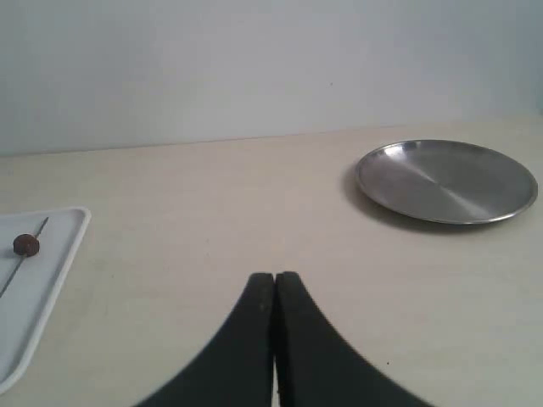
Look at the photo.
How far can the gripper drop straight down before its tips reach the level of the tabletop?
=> 7.5 inches
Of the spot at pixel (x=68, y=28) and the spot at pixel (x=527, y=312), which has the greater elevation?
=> The spot at pixel (x=68, y=28)
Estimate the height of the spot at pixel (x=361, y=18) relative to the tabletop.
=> 6.8 inches
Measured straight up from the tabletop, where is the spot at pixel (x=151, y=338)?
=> 0.0 inches
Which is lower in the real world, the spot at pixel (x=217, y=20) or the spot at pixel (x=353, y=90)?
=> The spot at pixel (x=353, y=90)
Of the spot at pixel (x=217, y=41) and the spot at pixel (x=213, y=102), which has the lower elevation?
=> The spot at pixel (x=213, y=102)
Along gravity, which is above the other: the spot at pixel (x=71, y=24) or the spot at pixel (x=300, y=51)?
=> The spot at pixel (x=71, y=24)
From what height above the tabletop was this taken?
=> 11.1 inches
